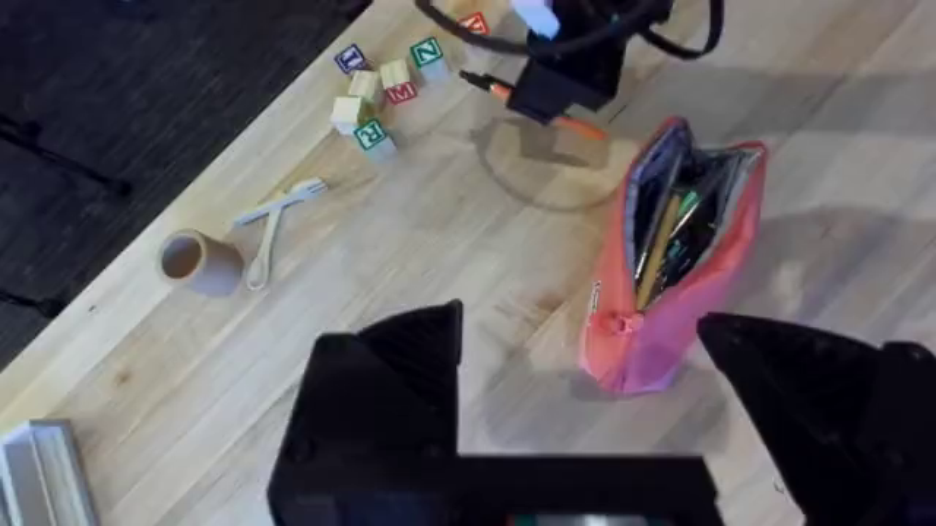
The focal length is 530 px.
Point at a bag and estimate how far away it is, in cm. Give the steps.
Location: (683, 180)
Endpoints: (632, 393), (705, 150)
Span in the image = √((705 − 632)² + (393 − 150)²) = 254 px
Actual span ≈ 21.6 cm
Distance = focal length × actual span ÷ span in the image = 530 × 21.6 ÷ 254 = 45.1 cm
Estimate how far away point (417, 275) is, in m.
0.53
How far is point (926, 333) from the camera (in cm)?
42.0
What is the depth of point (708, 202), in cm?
44.2
